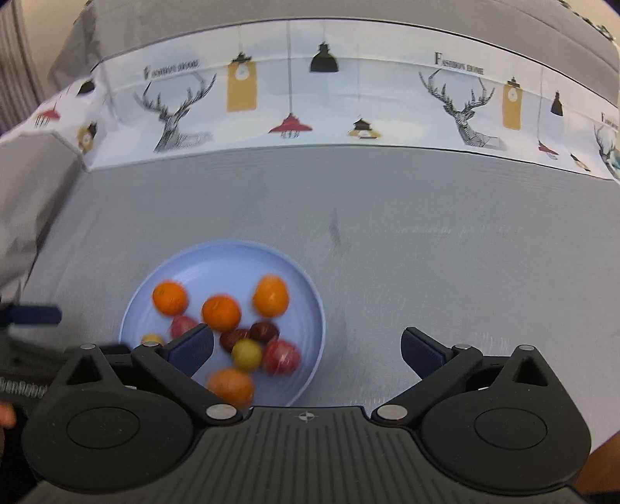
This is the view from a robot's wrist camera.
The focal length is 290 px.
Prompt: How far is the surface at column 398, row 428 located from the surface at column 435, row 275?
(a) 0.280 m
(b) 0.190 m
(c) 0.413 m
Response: a

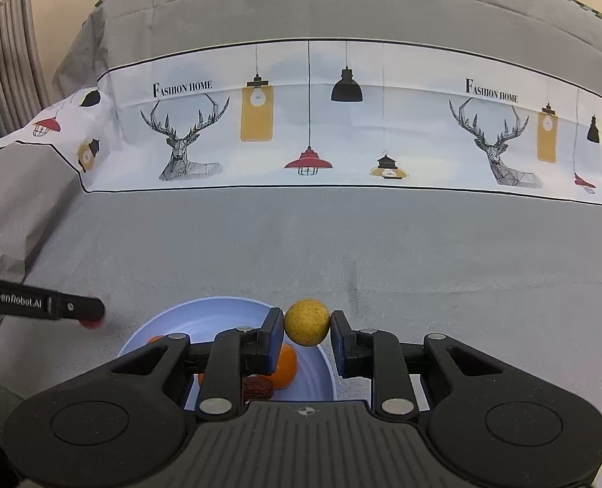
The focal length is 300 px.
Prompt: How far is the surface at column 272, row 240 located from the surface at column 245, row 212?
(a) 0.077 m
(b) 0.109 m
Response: a

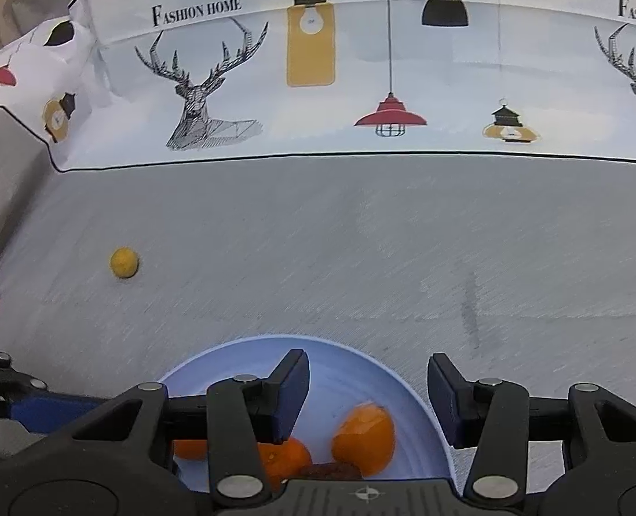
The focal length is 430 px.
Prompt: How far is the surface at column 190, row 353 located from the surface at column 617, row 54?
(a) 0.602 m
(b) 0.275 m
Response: a

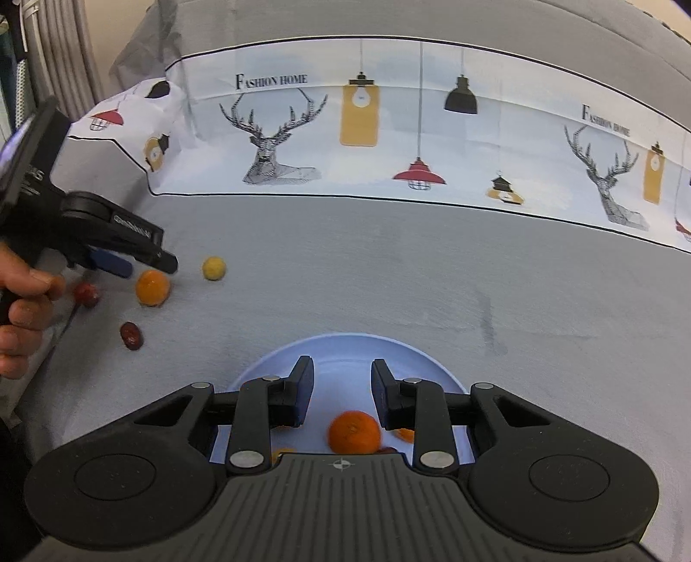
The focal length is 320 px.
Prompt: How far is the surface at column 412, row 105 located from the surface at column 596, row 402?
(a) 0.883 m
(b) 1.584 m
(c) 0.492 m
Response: c

